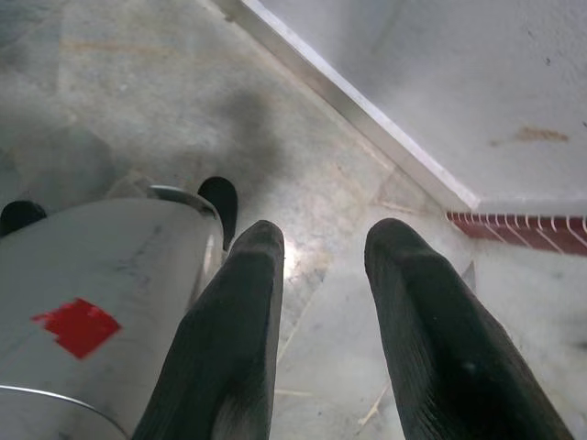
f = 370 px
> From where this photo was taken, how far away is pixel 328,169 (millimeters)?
638
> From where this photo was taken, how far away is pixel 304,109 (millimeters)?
630
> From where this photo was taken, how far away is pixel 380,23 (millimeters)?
370
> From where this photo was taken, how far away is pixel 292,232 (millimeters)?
639
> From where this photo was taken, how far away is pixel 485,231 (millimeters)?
576
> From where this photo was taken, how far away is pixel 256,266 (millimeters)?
72
